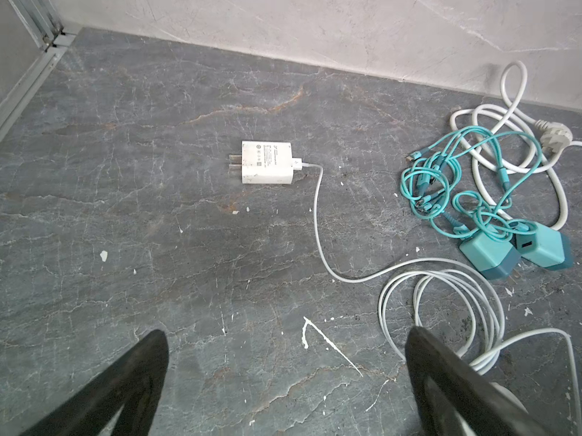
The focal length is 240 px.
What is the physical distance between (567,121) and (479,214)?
374 millimetres

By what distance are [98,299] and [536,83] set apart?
752mm

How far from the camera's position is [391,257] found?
0.281m

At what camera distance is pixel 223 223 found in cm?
26.6

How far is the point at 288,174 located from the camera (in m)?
0.278

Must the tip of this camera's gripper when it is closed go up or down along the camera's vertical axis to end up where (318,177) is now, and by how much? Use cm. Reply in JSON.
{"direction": "up", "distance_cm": 9.6}

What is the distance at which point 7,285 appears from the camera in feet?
0.700

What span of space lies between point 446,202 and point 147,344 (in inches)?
13.06

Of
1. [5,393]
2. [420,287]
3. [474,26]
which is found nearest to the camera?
[5,393]

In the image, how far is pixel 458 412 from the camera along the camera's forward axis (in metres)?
0.067

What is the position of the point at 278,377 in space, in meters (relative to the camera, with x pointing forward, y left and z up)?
(0.218, 0.011, -0.129)

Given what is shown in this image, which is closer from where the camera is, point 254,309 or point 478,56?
point 254,309

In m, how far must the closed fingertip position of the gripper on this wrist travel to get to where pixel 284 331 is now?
0.147

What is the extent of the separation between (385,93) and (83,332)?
47.8 centimetres

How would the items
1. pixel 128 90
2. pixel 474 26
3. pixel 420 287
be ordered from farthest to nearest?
pixel 474 26 > pixel 128 90 > pixel 420 287

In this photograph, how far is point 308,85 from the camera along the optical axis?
37.9cm

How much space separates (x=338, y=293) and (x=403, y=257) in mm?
90

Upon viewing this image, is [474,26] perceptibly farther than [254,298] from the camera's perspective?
Yes

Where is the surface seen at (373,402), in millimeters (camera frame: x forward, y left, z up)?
(222, -72, -151)

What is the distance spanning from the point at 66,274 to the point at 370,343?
29.0 centimetres

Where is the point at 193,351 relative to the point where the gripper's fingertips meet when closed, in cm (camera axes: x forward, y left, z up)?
(11.9, 8.3, -6.1)

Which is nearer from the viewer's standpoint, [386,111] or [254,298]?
[254,298]

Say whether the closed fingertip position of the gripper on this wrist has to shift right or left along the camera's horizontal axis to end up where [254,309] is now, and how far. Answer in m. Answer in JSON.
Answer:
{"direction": "left", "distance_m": 0.033}

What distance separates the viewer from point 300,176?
0.306 meters

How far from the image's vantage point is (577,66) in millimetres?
429

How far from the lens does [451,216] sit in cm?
31.8

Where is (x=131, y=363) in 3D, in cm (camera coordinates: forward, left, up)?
(8.0, 5.1, -4.3)
